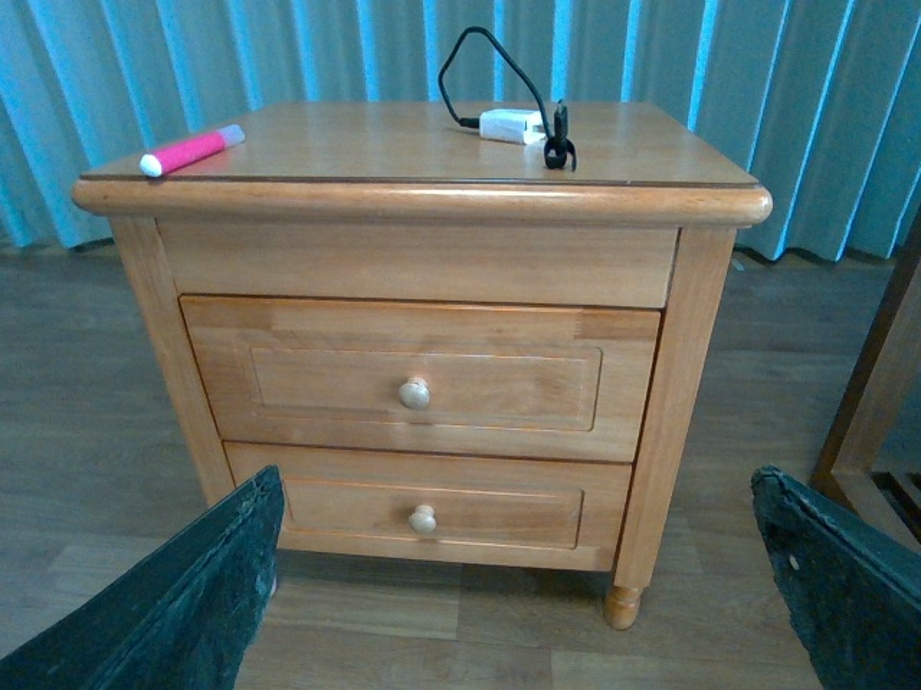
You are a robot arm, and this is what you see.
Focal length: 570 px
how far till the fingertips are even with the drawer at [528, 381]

31 centimeters

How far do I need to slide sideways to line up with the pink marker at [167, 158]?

22 centimeters to the left

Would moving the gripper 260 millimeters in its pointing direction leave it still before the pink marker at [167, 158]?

yes

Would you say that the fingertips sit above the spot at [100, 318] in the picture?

no

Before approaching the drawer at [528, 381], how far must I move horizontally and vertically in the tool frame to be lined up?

4 centimeters to the right, 18 centimeters down

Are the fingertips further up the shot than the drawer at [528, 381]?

no

